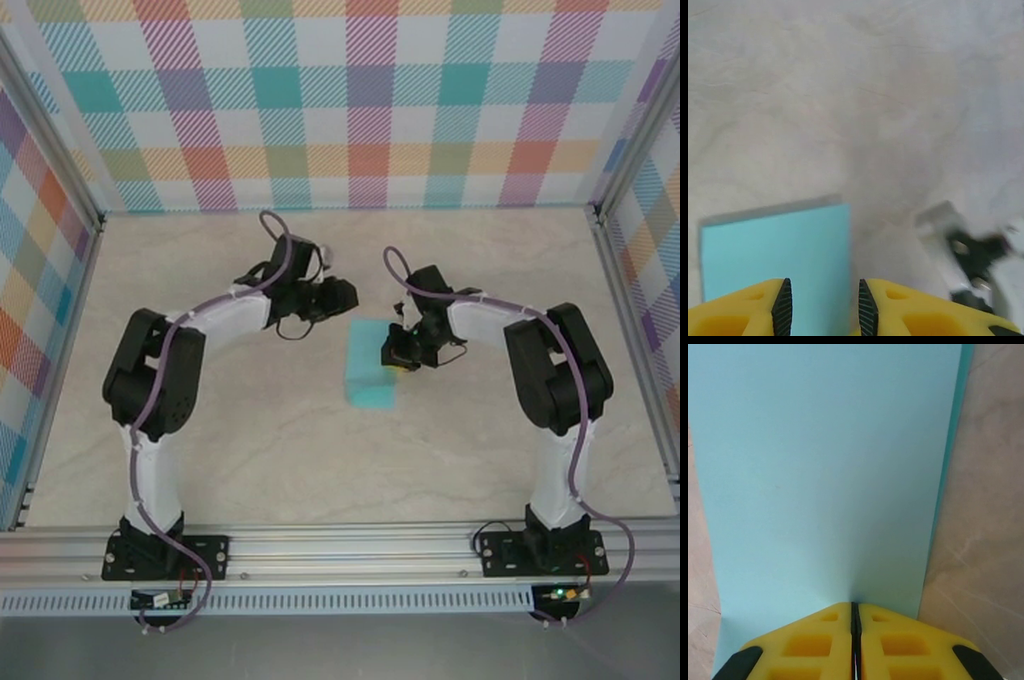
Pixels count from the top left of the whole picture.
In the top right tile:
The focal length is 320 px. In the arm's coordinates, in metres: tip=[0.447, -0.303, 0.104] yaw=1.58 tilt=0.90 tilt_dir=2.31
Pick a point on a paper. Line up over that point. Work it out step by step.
Paper: at (770, 245)
Spot straight below the gripper: (708, 261)
Error right in the picture ≈ 0.035 m
Error up in the picture ≈ 0.005 m
Picture right, in the arm's axes = (cos(yaw), sin(yaw)) = (cos(1.58), sin(1.58)) = (-0.009, 1.000)
Picture up, in the arm's axes = (-sin(yaw), cos(yaw)) = (-1.000, -0.009)
Move = error right × picture right + error up × picture up = 0.035 × (-0.009, 1.000) + 0.005 × (-1.000, -0.009) = (-0.005, 0.035) m
Goal = tip + move = (0.447, -0.303) + (-0.005, 0.035) = (0.442, -0.268) m
Distance to move = √((-0.005)² + 0.035²) = 0.035 m
Lined up to begin with (within 0.02 m)? 0.035 ≥ 0.02, so no
